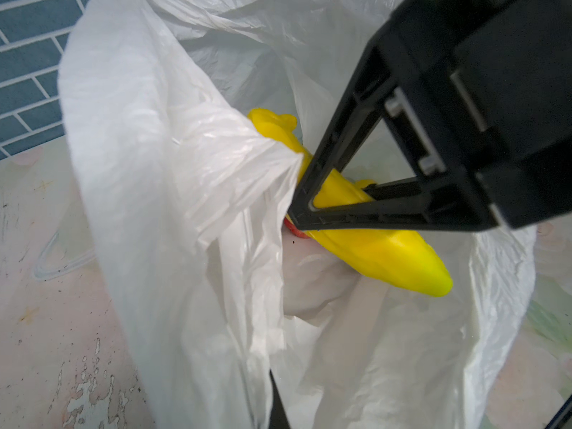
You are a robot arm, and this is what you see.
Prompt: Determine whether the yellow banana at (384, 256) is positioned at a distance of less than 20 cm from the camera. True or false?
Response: True.

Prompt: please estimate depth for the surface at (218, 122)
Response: 9.4 cm.

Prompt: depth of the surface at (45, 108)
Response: 41.3 cm.

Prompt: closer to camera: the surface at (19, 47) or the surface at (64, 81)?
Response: The surface at (64, 81).

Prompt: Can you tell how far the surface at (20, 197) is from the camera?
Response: 34.3 cm.

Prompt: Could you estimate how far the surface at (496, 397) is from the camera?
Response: 25.2 cm.

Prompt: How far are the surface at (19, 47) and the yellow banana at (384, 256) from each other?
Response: 58.8 cm.

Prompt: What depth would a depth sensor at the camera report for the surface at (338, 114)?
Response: 9.3 cm.

